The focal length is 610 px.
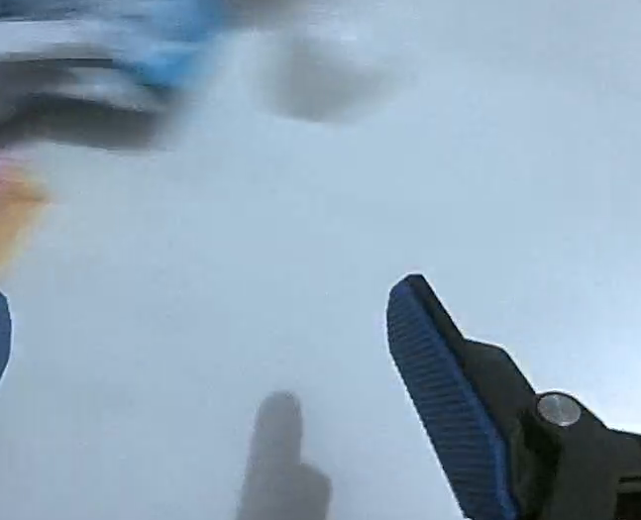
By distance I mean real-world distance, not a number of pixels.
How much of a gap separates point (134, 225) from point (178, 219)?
1.4 cm

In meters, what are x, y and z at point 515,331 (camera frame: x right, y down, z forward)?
(0.052, 0.020, 0.157)

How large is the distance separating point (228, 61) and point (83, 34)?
5.6cm

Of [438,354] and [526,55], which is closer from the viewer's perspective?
[438,354]

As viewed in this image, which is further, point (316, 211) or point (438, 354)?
point (316, 211)

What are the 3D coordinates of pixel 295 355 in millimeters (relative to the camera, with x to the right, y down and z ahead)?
(-6, 25, 156)

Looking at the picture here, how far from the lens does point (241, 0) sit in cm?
22.9

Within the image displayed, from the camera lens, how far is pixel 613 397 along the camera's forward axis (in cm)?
14.5

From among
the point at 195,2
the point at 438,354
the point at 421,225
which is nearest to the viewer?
the point at 438,354

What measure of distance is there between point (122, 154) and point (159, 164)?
1.4 cm

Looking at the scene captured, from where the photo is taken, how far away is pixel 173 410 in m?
0.149

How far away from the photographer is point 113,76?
0.604 ft

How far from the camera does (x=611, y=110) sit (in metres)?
0.194

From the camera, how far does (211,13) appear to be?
0.672 ft

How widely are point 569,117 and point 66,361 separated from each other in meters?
0.175

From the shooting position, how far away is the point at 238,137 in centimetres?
19.3

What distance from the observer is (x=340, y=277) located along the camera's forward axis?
6.58 inches

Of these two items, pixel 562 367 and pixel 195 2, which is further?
pixel 195 2

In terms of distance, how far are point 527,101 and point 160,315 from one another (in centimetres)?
13.8

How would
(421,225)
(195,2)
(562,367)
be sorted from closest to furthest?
(562,367), (421,225), (195,2)

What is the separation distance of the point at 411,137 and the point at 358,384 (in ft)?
0.271

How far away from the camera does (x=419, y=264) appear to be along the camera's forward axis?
0.168m

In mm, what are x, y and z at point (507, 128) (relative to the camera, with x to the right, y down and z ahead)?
(63, -41, 191)
